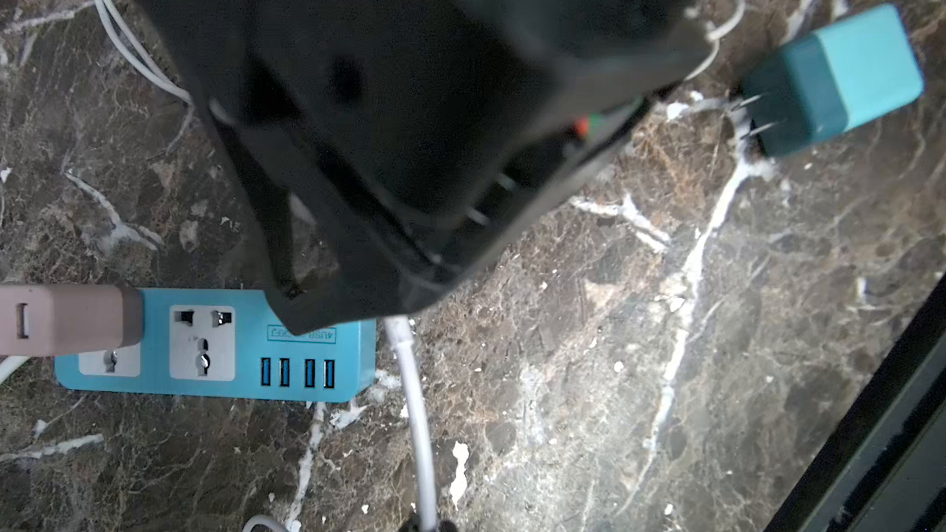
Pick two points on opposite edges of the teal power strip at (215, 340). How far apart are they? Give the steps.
Real size ≈ 4.8 cm
Edge pixels: (213, 396), (218, 289)
Size in pixels = √((218 − 213)² + (396 − 289)²) = 107 px
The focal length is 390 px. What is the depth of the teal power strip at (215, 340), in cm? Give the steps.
Depth = focal length × real size ÷ size in pixels = 390 × 4.8 ÷ 107 = 17.5 cm
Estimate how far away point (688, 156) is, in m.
0.189
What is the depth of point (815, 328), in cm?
18.5
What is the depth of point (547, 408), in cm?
20.0
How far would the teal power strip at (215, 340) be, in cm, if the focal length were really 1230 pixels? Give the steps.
Depth = focal length × real size ÷ size in pixels = 1230 × 4.8 ÷ 107 = 55.2 cm
